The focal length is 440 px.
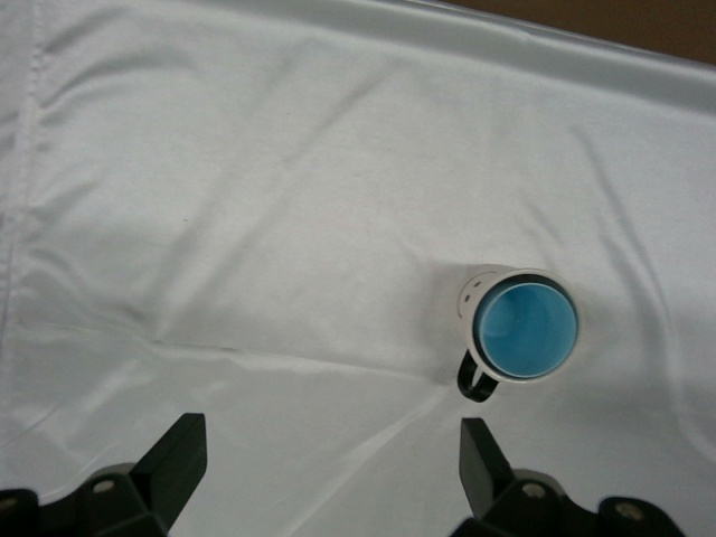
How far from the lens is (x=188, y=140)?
1.341 feet

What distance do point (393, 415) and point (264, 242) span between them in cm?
21.5

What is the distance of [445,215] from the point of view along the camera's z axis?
1.366 feet

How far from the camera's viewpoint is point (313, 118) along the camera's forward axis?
1.335ft

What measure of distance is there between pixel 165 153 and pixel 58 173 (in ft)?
0.34

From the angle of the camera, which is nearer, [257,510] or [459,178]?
[459,178]

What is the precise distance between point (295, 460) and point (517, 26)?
470 mm

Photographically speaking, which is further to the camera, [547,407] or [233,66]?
[547,407]

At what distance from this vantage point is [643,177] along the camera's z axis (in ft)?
1.35

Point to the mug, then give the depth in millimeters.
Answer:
(478, 290), 355 millimeters

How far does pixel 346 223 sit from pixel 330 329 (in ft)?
0.34

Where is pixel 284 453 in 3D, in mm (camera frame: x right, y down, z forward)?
(-78, 184, 440)

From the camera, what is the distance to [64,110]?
1.329ft

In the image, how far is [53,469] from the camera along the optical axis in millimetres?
440

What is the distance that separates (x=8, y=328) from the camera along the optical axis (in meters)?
0.42

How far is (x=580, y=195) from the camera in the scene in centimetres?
41.5

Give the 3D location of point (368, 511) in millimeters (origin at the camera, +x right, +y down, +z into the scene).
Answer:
(7, 247, 446)

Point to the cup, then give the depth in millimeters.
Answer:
(525, 331), 403 millimeters
